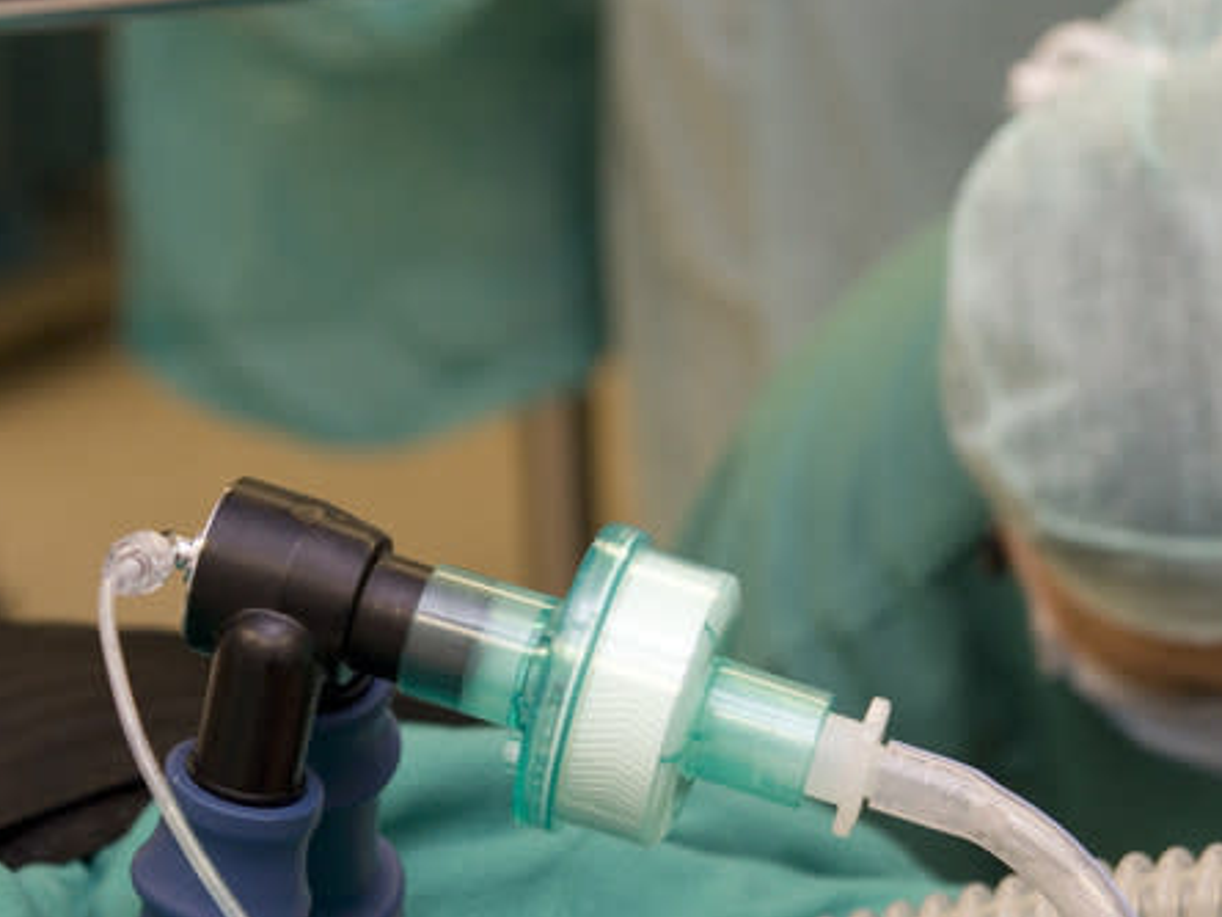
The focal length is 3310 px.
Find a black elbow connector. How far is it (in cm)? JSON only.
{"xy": [304, 576], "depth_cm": 77.5}
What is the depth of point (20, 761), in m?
0.949
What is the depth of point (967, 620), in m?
1.367
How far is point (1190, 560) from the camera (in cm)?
116.2
